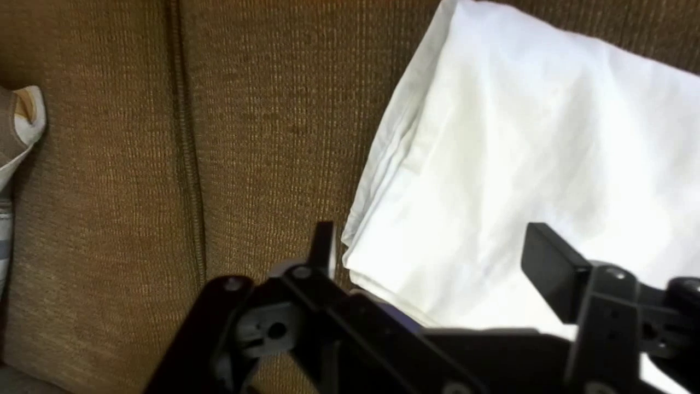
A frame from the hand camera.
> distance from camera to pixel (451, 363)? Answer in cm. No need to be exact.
7
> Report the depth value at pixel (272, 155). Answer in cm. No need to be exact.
29
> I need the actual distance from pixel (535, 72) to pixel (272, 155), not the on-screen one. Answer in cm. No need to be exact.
18
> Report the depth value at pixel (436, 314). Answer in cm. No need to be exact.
25
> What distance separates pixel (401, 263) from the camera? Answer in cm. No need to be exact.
25
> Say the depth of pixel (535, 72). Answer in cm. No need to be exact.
20
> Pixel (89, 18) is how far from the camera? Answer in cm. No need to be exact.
34
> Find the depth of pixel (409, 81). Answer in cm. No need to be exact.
23
